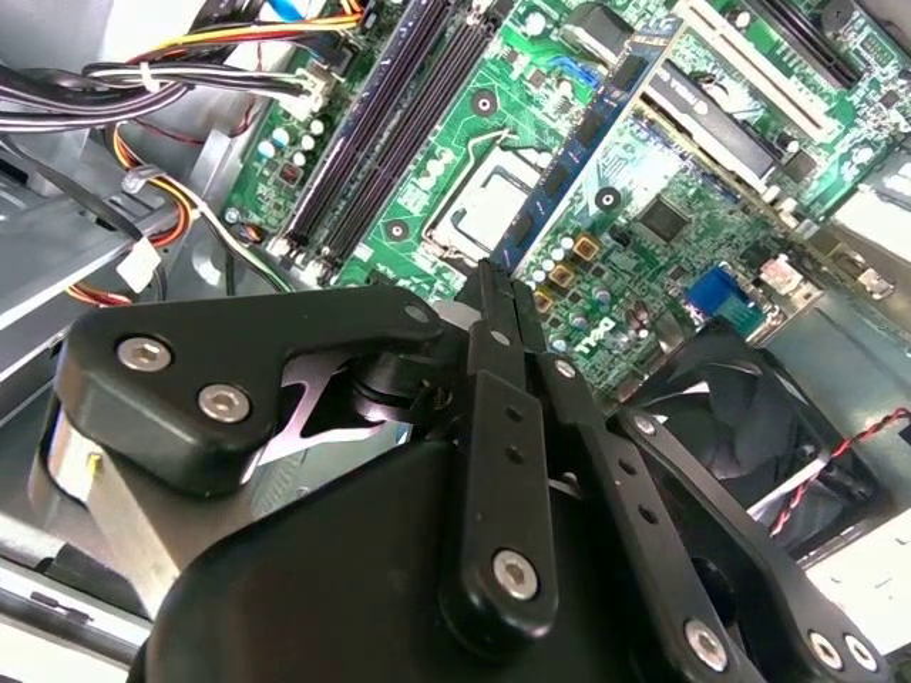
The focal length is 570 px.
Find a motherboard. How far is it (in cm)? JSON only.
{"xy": [422, 162], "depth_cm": 27.1}
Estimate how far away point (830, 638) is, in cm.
8.0
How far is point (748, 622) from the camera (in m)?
0.086
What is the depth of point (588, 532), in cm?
8.5
